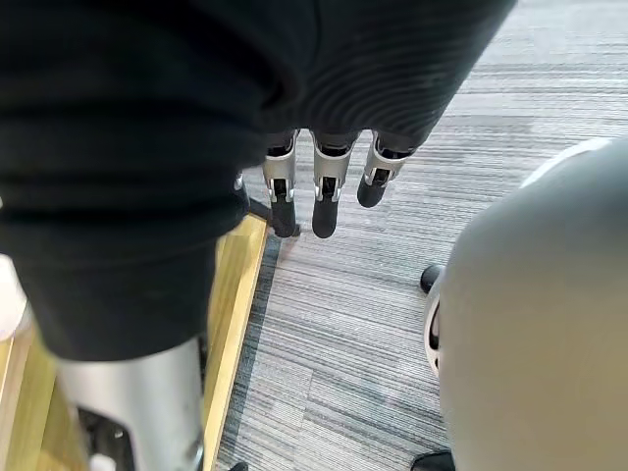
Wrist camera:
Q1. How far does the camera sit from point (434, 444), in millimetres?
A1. I'd say 505 millimetres.

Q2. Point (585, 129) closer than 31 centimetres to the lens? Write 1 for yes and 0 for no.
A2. 0

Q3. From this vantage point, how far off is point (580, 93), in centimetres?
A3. Depth: 48.6 centimetres.

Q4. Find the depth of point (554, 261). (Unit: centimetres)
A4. 8.6 centimetres, roughly.

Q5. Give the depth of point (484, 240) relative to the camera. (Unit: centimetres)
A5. It's roughly 10.3 centimetres from the lens.

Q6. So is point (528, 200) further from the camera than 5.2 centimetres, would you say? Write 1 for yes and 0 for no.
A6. 1

